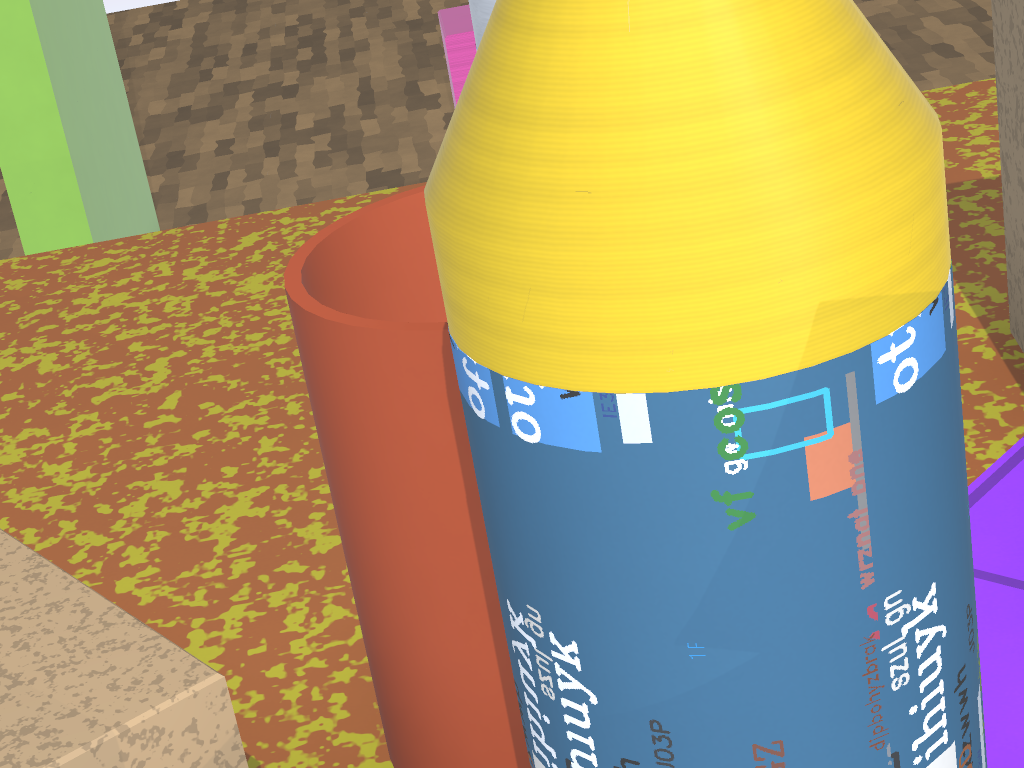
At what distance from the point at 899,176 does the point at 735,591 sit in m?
0.06

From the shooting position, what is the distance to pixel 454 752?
0.35 meters

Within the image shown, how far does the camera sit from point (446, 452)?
12.52 inches

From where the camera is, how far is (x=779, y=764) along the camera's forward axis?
26.4cm

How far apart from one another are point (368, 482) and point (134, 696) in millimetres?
54

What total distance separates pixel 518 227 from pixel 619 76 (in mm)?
22

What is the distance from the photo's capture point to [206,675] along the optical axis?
0.34 m

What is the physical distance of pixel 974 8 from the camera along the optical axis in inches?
138.74

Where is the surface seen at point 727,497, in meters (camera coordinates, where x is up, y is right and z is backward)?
(-0.014, 0.027, -0.247)

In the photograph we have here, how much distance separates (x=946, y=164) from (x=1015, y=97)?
6.45 inches

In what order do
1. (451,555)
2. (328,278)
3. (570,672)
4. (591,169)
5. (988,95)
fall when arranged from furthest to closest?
(988,95) → (328,278) → (451,555) → (570,672) → (591,169)

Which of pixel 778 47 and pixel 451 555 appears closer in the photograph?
pixel 778 47

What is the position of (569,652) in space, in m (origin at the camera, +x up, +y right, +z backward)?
(-0.036, 0.008, -0.268)

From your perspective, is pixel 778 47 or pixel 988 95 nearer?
pixel 778 47

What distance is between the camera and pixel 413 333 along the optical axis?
0.31m

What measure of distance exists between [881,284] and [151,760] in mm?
157

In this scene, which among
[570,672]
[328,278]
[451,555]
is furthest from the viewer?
[328,278]

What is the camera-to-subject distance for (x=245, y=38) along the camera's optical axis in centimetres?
418.5

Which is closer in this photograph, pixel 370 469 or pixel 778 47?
pixel 778 47

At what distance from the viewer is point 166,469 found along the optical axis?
509 millimetres

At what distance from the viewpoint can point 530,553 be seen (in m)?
0.27

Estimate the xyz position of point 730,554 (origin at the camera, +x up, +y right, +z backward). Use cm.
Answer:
(-2.2, 2.8, -25.0)
